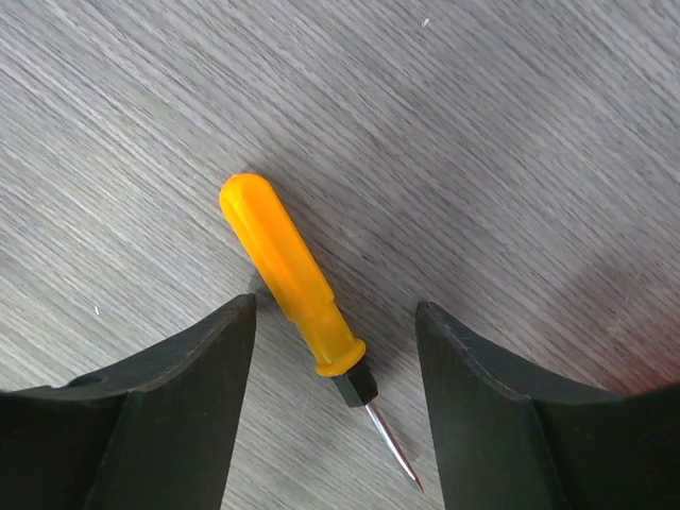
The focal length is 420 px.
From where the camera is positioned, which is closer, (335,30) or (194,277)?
(335,30)

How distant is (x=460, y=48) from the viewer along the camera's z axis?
0.131 metres

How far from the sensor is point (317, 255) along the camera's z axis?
0.485 feet

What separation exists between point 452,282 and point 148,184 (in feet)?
0.368

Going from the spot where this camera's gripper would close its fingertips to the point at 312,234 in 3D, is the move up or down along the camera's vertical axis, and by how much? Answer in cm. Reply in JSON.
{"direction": "up", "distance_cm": 2.5}

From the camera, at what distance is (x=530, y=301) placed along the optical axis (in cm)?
14.9

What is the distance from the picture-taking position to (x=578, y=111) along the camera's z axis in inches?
5.26

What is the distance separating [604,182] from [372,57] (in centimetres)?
8.8

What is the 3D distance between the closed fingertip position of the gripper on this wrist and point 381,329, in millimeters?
21

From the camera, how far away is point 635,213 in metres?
0.141

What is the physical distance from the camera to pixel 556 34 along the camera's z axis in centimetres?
12.9

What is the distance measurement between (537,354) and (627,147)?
0.078 m

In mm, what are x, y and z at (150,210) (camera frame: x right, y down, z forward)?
(-67, -15, 146)

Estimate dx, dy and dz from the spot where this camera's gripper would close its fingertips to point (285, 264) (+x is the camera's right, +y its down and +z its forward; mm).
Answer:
(-15, -15, -16)

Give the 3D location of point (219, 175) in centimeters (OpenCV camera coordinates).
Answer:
(-4.2, -2.7, 14.2)

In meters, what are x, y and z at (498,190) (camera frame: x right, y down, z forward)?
(0.053, -0.022, 0.140)

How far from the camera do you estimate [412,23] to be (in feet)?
0.424

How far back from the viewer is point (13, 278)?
154mm

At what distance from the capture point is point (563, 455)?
0.054 meters

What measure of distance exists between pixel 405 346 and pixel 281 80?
0.103 meters

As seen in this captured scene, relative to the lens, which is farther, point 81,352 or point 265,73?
point 81,352

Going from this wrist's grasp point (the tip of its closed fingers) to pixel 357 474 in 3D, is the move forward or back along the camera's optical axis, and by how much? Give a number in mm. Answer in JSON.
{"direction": "forward", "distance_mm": 19}

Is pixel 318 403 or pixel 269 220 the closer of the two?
pixel 269 220

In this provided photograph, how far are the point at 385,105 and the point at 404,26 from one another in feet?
0.080

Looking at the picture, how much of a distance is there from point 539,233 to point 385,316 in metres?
0.061
